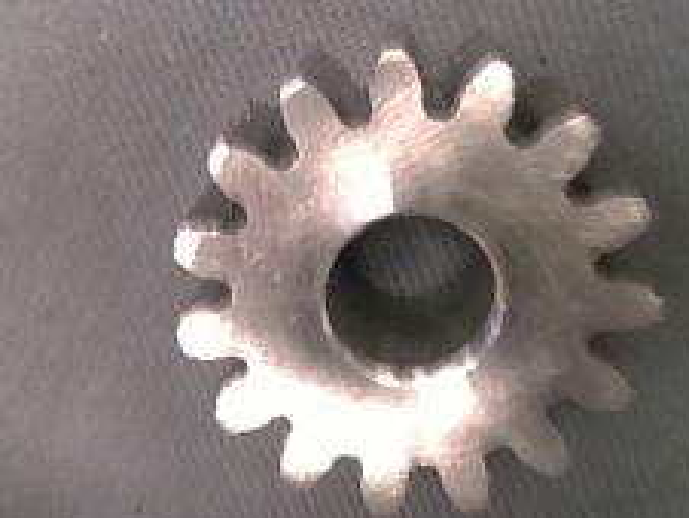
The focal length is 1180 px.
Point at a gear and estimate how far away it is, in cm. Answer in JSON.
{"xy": [385, 373], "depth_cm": 10.7}
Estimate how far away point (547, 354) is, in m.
0.106
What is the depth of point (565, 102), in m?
0.118
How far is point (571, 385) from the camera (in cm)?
10.7
